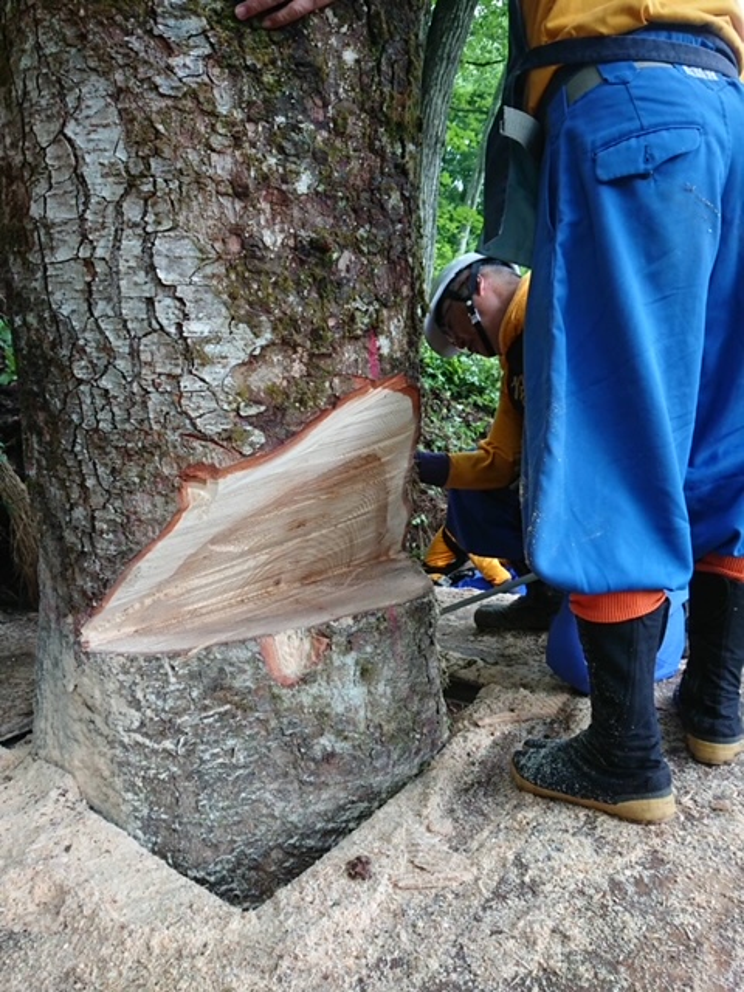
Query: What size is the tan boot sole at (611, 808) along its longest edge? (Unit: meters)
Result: 0.26 meters
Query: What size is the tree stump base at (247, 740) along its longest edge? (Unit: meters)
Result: 0.67 meters
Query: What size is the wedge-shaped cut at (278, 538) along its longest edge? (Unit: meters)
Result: 0.64 meters
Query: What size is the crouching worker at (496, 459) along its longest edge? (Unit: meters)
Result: 0.90 meters
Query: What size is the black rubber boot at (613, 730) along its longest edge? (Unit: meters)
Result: 0.32 meters
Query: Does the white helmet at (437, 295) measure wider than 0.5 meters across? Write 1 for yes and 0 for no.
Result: 0
